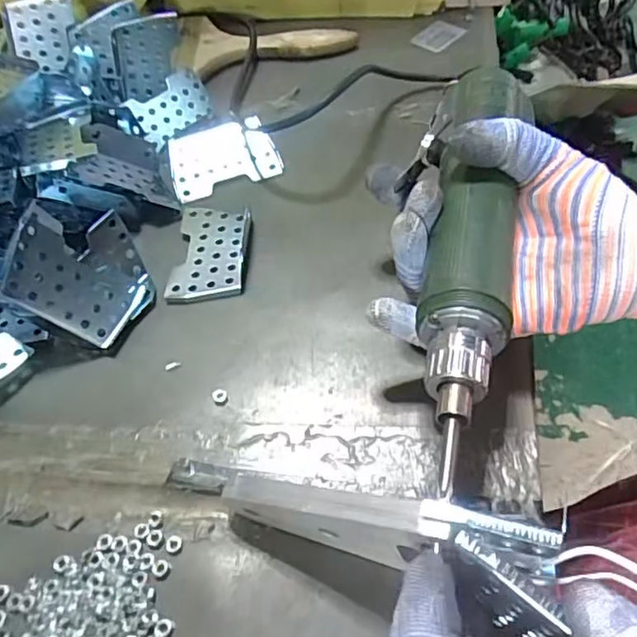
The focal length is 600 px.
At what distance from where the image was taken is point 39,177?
354 mm

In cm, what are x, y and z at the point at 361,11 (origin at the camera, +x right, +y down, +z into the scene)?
(3.6, -25.8, 49.9)

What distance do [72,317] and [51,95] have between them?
172 millimetres

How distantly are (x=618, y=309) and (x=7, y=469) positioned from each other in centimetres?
30.0

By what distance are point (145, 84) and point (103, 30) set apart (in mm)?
45

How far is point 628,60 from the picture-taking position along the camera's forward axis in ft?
5.227

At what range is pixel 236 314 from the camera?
337 mm

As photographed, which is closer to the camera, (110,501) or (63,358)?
(110,501)

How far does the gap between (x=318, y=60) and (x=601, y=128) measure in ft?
3.570

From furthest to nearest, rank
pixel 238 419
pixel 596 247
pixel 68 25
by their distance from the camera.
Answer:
pixel 68 25
pixel 238 419
pixel 596 247

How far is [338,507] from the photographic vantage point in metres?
0.217

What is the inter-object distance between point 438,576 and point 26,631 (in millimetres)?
179

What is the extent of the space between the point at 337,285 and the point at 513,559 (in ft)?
0.609

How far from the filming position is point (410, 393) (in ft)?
0.995

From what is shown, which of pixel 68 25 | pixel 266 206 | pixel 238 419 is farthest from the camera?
pixel 68 25

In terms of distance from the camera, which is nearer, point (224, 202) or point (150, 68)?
point (224, 202)

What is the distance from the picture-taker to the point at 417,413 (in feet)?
0.969

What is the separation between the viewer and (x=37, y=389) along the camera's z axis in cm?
32.2

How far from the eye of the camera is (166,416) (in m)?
0.306

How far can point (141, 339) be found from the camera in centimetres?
33.7

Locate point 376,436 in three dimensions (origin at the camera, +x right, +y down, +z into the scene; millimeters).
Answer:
(28, 57, 290)

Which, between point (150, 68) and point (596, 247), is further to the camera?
point (150, 68)

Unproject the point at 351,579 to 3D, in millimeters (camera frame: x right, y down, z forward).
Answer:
(14, 110, 251)
